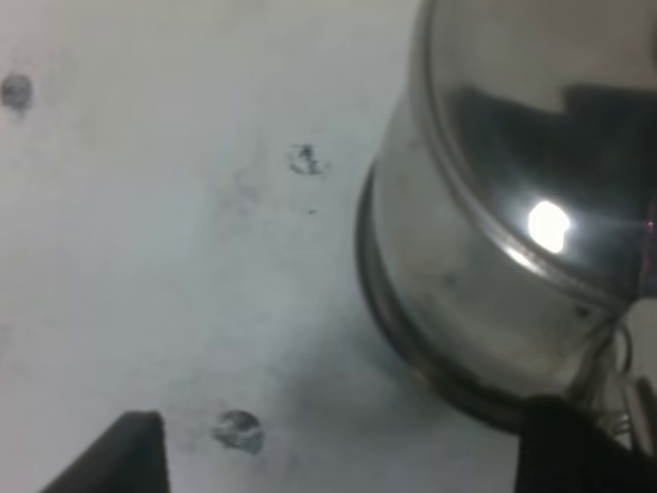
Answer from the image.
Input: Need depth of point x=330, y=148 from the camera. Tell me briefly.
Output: About 196 mm from the camera.
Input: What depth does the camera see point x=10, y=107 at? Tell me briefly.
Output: About 206 mm from the camera.
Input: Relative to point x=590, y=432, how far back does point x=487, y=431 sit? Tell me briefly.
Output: That's about 69 mm.
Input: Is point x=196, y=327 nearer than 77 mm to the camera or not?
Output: nope
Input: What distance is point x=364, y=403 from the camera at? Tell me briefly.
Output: Close to 174 mm.
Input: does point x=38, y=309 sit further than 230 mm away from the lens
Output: nope
